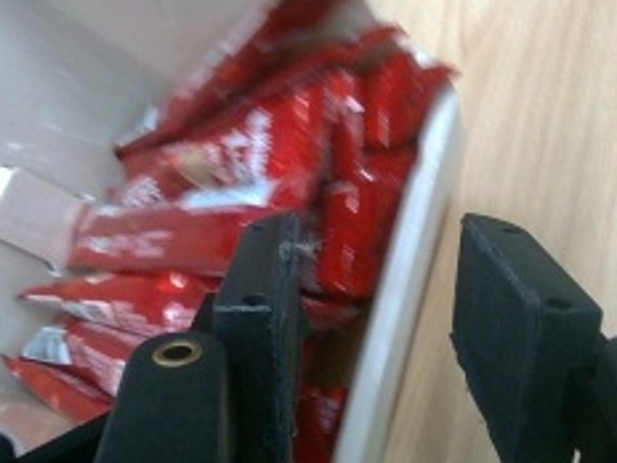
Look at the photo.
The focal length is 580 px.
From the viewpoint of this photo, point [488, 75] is 22.1 cm away.
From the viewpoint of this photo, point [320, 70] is 15.2 cm away.
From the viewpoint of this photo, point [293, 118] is 15.2 cm away.
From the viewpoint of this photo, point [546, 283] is 7.8 cm away.
